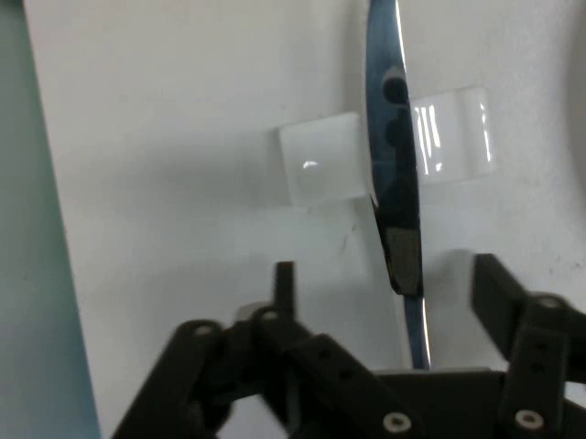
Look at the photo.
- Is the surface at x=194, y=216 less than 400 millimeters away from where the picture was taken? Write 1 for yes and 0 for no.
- 1
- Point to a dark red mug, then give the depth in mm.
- No dark red mug in view, so I can't say.
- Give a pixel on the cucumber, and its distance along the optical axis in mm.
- There isn't a cucumber in this view.
